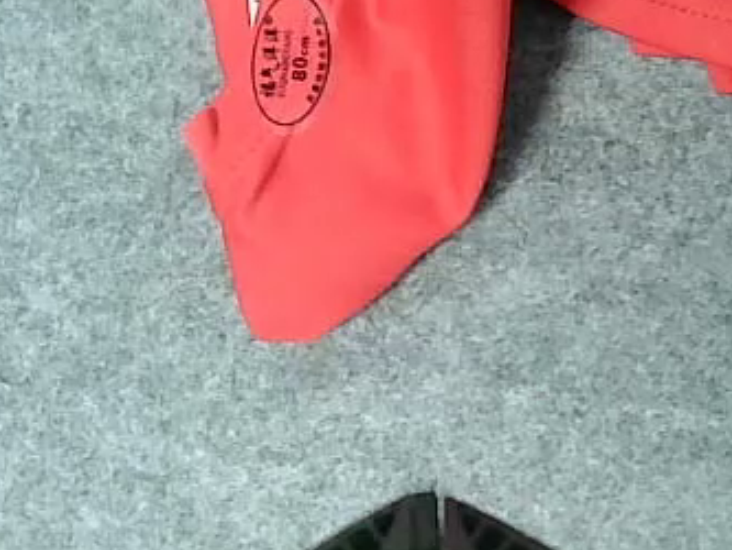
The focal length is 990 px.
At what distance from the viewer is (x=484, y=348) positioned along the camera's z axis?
25.4 cm

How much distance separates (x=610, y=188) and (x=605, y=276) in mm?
22

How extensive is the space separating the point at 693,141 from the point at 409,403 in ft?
0.32

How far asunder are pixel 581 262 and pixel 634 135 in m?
0.03

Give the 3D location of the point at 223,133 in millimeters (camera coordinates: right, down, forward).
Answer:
(-36, -36, 266)

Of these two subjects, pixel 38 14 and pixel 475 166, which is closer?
pixel 475 166

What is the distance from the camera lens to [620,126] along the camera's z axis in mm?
246

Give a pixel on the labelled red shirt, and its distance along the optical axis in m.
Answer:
(368, 45), 0.256 m

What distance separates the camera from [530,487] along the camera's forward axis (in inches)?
9.70

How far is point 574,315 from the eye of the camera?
9.69 inches

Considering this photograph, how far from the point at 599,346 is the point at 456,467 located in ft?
0.16

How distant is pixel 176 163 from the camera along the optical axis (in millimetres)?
294

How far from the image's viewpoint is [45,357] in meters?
0.31

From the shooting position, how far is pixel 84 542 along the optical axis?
29.6cm

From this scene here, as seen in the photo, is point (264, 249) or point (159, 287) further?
point (159, 287)

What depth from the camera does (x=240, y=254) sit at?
0.869ft

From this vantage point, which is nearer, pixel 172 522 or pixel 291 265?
pixel 291 265

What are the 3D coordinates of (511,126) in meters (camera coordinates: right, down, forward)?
(0.037, -0.038, 0.256)
